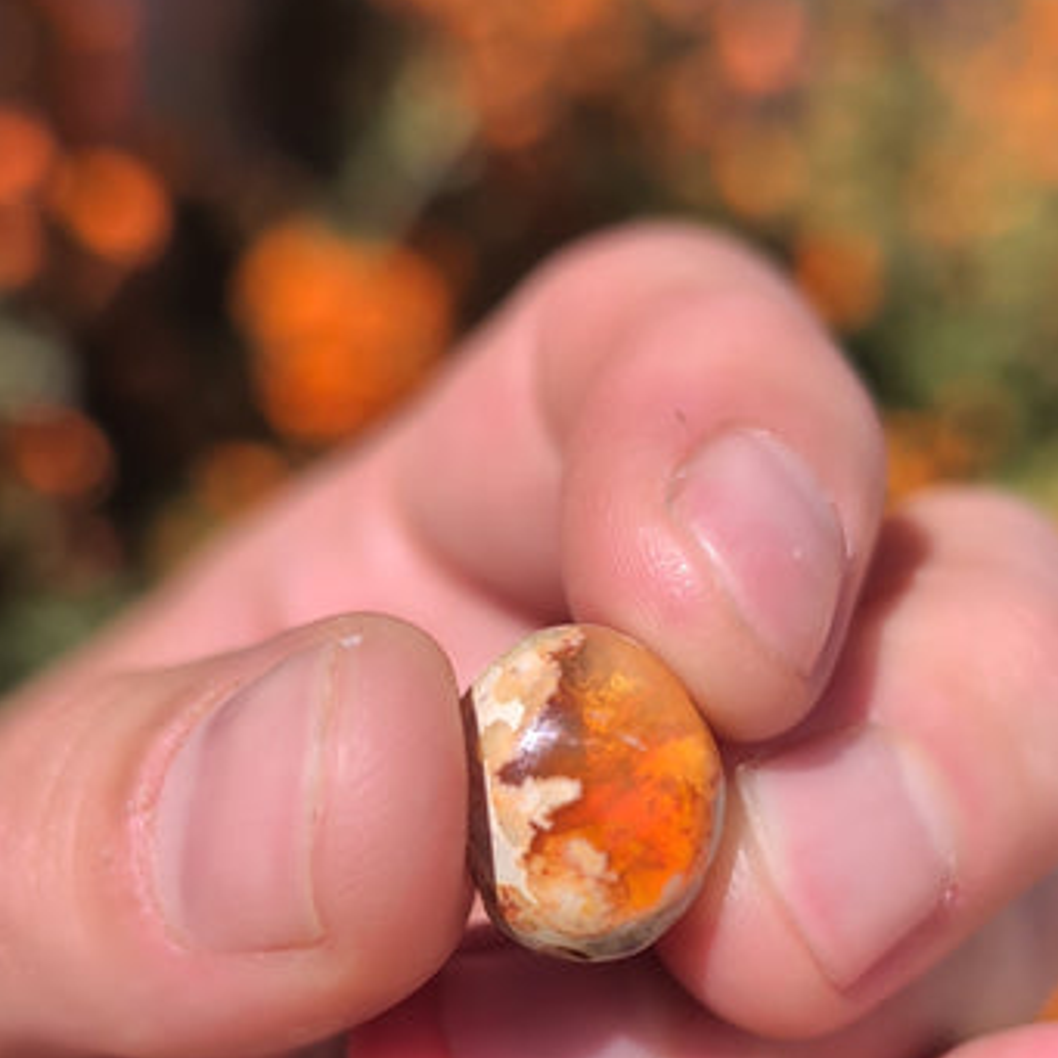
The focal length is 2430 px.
Input: closer one? the fire opal stone near (587, 792) / the point at (1016, 656)
Format: JSON
Output: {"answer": "fire opal stone near (587, 792)"}
Input: The point at (488, 746) is how far from the camera in mm? Format: JSON
Output: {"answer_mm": 103}
Input: What depth does the camera see the point at (609, 805) at in mm? Format: JSON
Output: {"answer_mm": 101}
Input: Looking at this photo, what's the depth of the point at (985, 839) in mm? Format: JSON
Output: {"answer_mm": 121}
